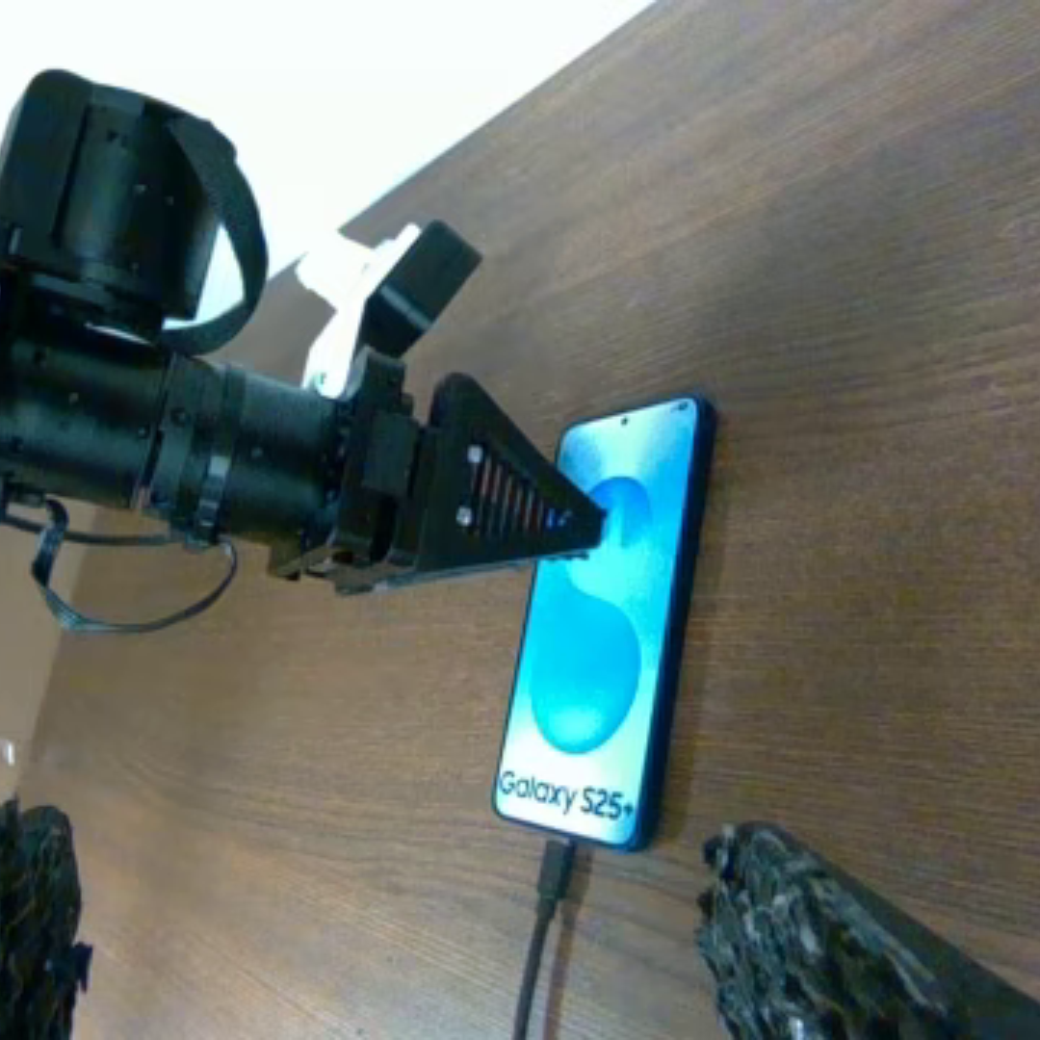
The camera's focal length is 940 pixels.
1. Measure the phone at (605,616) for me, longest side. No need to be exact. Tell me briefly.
The object referred to as the phone at (605,616) is roughly 15 cm long.
